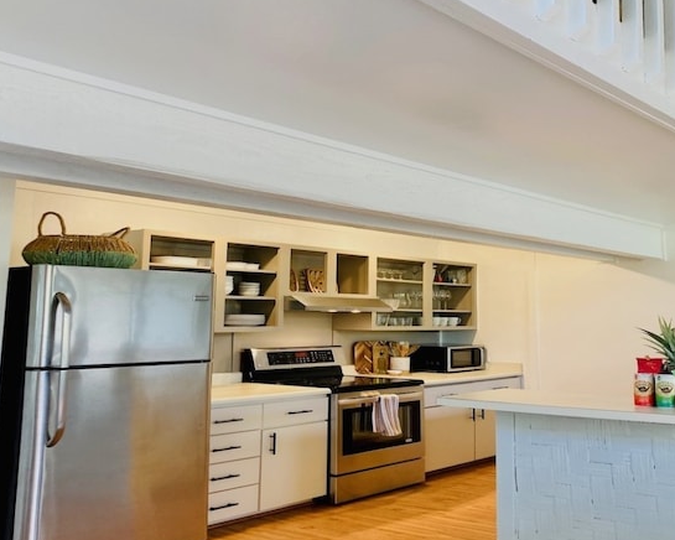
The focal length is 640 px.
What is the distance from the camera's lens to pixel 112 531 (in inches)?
126

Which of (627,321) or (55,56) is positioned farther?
(627,321)

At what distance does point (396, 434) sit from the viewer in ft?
16.0

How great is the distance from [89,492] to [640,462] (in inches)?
99.1

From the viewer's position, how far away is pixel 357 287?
5.64 metres

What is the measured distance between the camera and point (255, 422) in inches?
165

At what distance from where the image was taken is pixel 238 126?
2557 mm

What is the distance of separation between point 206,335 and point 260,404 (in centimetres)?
81

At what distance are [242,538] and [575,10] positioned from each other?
3.34 metres

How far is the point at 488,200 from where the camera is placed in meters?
3.71

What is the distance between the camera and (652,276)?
18.2 ft

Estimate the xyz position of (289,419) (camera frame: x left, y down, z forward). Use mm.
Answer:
(330, 1019, 4386)

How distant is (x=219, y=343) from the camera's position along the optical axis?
4.83 metres

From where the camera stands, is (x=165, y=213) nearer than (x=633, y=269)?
Yes

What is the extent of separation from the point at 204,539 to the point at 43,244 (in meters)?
1.82

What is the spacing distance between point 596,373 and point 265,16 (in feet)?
16.7

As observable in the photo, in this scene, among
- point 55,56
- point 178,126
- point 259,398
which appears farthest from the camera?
point 259,398

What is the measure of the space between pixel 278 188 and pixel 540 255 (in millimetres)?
4289

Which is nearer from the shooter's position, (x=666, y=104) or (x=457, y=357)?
(x=666, y=104)

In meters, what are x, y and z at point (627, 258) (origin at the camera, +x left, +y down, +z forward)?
(-2.50, -0.10, 5.57)

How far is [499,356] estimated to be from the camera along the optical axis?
21.7 ft

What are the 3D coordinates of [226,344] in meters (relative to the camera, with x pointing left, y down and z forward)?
(0.85, 0.57, 4.87)

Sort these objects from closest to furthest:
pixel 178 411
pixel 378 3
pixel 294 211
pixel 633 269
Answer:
pixel 378 3, pixel 294 211, pixel 178 411, pixel 633 269
